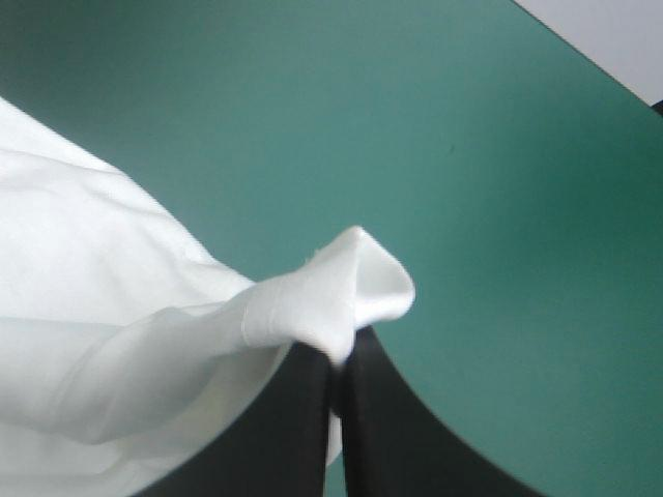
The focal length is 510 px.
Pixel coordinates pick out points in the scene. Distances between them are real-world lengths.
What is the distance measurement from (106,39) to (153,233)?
9.8 cm

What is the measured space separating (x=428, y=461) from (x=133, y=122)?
22.1cm

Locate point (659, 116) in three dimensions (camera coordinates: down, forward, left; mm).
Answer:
(-85, 408, -260)

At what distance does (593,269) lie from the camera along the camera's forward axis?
1.135ft

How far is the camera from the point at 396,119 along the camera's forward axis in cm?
30.9

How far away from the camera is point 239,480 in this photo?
61mm

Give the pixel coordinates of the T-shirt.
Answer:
[352,285]

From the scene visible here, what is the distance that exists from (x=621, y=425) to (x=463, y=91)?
0.23 meters

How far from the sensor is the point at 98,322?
0.700 feet

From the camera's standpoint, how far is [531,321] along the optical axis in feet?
1.04

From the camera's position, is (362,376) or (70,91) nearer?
(362,376)

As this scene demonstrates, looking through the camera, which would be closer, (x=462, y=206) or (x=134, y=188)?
(x=134, y=188)

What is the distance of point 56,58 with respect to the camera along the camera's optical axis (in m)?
0.24

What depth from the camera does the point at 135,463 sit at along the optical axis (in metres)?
0.20

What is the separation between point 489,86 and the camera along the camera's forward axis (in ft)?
1.13

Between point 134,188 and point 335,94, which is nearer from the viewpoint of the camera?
point 134,188

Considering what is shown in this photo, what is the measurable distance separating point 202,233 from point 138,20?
0.11 m

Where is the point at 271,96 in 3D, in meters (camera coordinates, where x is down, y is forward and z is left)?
(-0.069, 0.278, 0.032)
